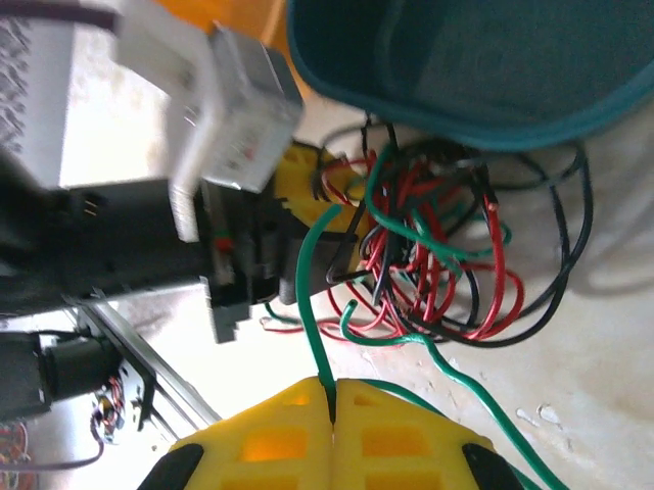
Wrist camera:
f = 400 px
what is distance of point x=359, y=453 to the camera Around 0.062 m
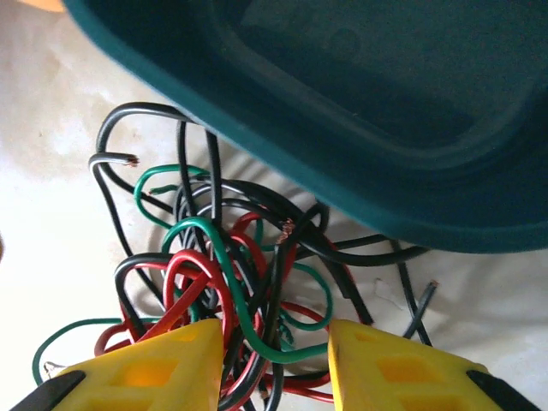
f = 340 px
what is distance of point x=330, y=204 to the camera Around 0.078 m
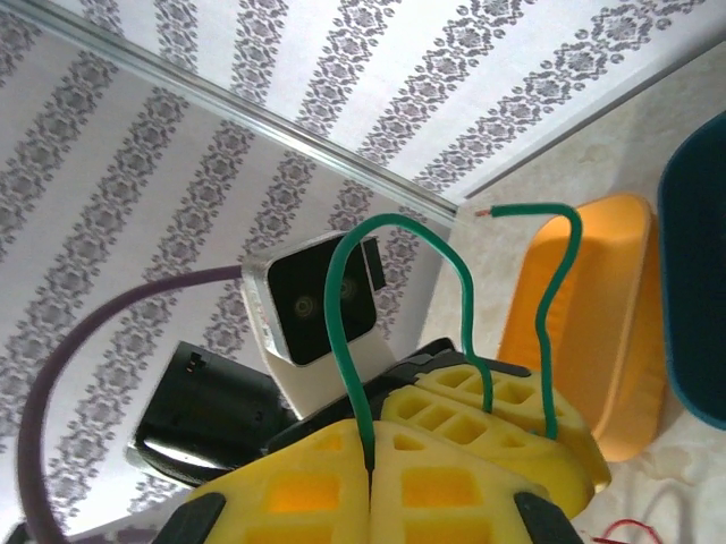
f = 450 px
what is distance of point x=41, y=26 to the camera Around 0.792 m
